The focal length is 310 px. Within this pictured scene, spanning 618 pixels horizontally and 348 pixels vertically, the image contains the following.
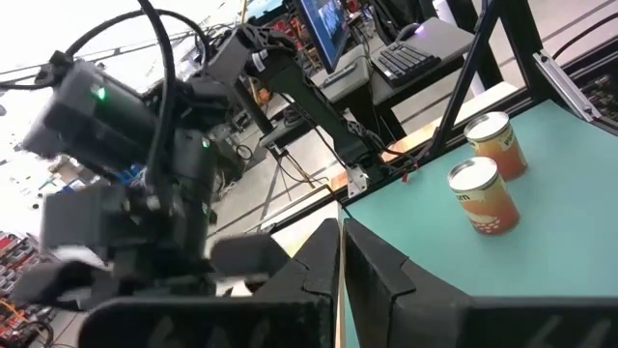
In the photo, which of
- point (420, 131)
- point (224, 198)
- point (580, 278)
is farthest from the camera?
point (224, 198)

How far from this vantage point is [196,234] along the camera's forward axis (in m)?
0.227

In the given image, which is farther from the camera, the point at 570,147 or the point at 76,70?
the point at 570,147

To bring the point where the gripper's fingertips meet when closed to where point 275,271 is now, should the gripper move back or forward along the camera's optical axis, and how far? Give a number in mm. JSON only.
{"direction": "forward", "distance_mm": 82}

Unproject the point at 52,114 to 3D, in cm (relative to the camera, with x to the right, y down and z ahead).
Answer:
(-16.1, -3.9, 19.2)

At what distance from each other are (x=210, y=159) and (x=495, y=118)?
0.459 metres

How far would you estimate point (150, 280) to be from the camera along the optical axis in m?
0.203

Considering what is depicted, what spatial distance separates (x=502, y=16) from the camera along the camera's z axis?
543mm

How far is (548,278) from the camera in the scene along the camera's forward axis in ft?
1.208

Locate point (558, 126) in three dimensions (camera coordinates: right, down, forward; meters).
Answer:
(0.430, -0.088, 0.539)

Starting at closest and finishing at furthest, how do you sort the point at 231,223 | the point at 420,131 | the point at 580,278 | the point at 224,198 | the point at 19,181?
the point at 580,278 < the point at 420,131 < the point at 231,223 < the point at 224,198 < the point at 19,181

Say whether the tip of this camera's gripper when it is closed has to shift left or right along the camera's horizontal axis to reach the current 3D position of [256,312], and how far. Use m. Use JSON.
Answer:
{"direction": "left", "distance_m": 0.016}

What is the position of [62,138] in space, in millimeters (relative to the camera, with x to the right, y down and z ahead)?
(-162, -25, 200)

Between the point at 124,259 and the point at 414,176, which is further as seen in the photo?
the point at 414,176

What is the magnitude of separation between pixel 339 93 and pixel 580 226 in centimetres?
76.6

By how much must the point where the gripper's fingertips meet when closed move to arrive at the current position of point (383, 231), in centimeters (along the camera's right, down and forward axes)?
(13.0, 8.7, 50.0)

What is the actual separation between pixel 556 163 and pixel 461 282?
0.813 feet

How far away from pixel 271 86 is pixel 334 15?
824 millimetres

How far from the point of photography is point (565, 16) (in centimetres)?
263.4

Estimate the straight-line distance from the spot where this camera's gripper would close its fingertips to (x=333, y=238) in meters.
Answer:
0.023

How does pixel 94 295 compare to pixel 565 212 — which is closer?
pixel 94 295

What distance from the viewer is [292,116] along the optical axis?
1.145 metres

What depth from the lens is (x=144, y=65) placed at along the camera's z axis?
183.61 inches

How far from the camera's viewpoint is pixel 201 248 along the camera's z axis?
0.744 feet

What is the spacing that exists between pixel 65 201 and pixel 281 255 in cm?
12.6

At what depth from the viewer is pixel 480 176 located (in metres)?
0.428

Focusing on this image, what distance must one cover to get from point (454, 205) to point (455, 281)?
0.155 m
